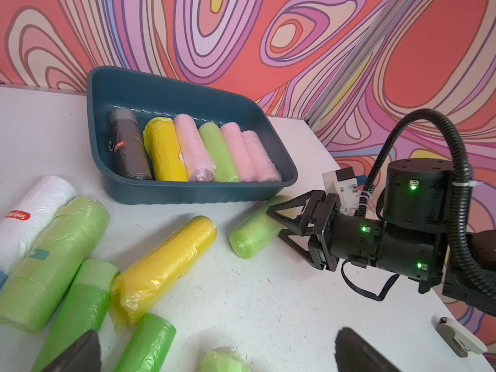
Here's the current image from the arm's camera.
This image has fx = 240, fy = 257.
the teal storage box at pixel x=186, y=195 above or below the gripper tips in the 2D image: above
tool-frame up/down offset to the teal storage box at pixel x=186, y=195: down: 5.4cm
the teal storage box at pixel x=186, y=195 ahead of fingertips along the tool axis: 26.1cm
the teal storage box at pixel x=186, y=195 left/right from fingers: left: 4.2cm
